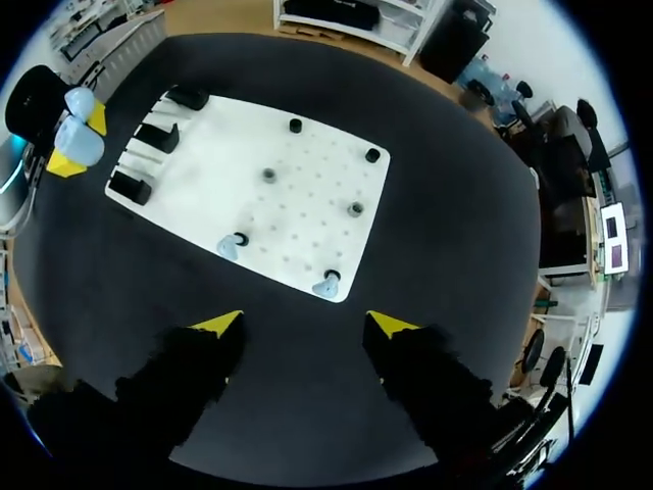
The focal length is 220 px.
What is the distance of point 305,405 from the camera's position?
167mm

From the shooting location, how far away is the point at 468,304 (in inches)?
7.85

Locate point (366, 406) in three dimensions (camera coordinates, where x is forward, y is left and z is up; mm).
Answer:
(172, -57, -178)

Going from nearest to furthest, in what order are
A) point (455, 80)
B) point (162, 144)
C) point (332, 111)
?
point (162, 144) < point (332, 111) < point (455, 80)

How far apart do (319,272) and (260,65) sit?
0.273 metres

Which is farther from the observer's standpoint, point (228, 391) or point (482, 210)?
point (482, 210)

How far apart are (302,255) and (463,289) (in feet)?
0.621

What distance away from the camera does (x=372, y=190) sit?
0.645 ft

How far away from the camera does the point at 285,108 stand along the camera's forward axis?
206 mm

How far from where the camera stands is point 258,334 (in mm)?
173

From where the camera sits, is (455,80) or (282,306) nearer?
(282,306)

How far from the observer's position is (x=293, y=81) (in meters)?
0.214

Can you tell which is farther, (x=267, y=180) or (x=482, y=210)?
(x=482, y=210)

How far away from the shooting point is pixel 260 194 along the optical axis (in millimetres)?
184

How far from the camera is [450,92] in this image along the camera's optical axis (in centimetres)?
123.1

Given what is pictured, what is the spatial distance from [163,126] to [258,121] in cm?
12.0

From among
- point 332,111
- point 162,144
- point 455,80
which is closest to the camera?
point 162,144

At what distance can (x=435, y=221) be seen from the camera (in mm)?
207

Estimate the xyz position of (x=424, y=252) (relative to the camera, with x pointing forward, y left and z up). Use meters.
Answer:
(0.200, -0.114, -0.014)

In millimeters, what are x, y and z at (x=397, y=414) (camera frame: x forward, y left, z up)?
(173, -98, -205)

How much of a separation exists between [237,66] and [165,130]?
0.131 m

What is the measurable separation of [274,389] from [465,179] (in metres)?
0.327

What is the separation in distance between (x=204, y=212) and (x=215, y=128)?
93mm
